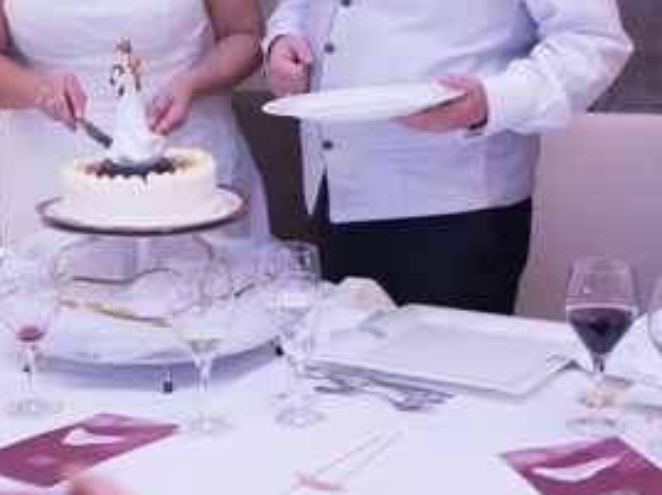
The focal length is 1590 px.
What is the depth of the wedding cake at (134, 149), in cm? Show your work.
Edge pixels: (128, 45), (128, 228)
Actual size ≈ 27.0 cm
Size in the image = 228 − 45 = 183 px
Depth = focal length × actual size ÷ size in the image = 1590 × 27.0 ÷ 183 = 234.6 cm
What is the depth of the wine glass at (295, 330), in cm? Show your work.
Edge pixels: (290, 242), (290, 426)
Actual size ≈ 21.7 cm
Size in the image = 426 − 242 = 184 px
Depth = focal length × actual size ÷ size in the image = 1590 × 21.7 ÷ 184 = 187.5 cm
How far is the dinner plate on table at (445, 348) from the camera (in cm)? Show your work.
Edge pixels: (339, 335), (569, 364)
Actual size ≈ 30.0 cm
Size in the image = √((569 − 339)² + (364 − 335)²) = 232 px
Depth = focal length × actual size ÷ size in the image = 1590 × 30.0 ÷ 232 = 205.6 cm
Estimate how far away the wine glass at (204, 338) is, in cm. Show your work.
Edge pixels: (200, 259), (200, 435)
Actual size ≈ 20.3 cm
Size in the image = 435 − 259 = 176 px
Depth = focal length × actual size ÷ size in the image = 1590 × 20.3 ÷ 176 = 183.4 cm
